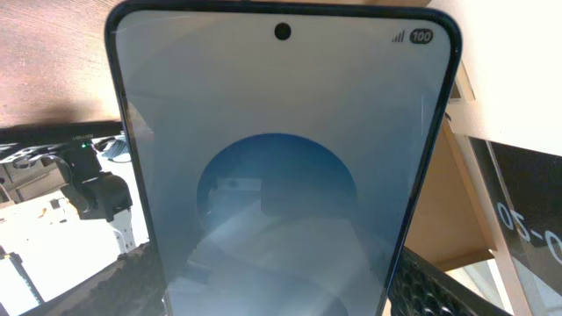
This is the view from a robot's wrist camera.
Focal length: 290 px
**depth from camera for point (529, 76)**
485 millimeters.

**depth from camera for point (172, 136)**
72 millimeters.

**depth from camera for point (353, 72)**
65 millimeters.

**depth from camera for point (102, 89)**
392 millimeters.

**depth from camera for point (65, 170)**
492 millimeters.

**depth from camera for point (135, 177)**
77 millimeters.

